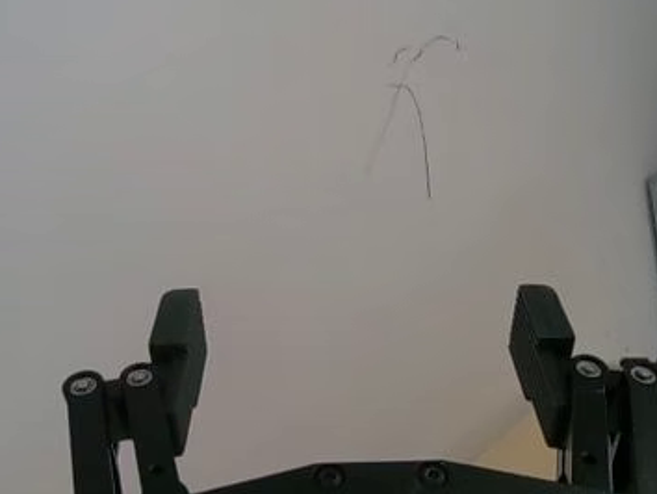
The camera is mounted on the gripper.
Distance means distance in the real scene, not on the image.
Distance from the spot at [101, 32] to the spot at [249, 199]? They're about 15.7 cm apart.
How far is the spot at [253, 169] to the spot at [641, 292]? It comes to 63.5 cm.
Which is the far one, the spot at [249, 199] or the spot at [641, 292]? The spot at [641, 292] is farther.
Now determine: the spot at [253, 169] or the spot at [101, 32], which is farther from the camera? The spot at [253, 169] is farther.
Judging from the image, how far is the spot at [288, 325] from the spot at [451, 420]? Roughly 22.3 cm.
depth from camera for the spot at [451, 420] I'd say 70.6 cm.
Judging by depth only, is the spot at [643, 21] nearer to the viewer than the spot at [288, 325]? Reply YES or NO. NO
